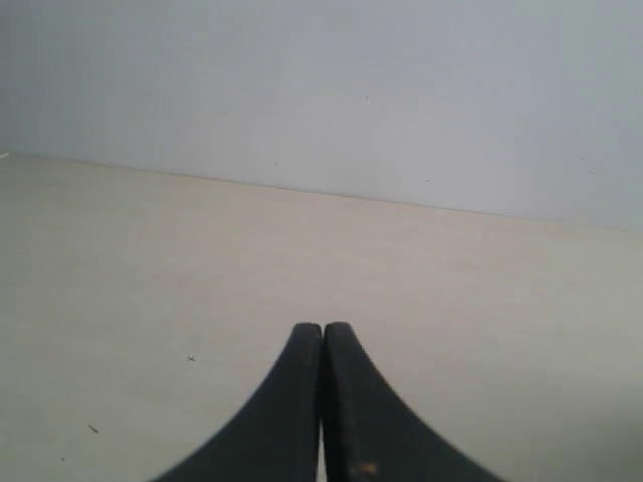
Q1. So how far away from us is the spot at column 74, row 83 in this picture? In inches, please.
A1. 33.2in.

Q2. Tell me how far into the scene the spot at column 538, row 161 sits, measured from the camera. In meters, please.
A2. 0.666m.

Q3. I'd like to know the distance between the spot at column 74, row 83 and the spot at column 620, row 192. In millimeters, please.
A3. 850mm.

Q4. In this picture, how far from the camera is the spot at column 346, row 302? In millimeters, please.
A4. 572mm.

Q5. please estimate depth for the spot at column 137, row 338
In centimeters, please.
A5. 53.7cm.

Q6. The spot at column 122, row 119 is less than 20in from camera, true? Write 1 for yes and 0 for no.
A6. 0

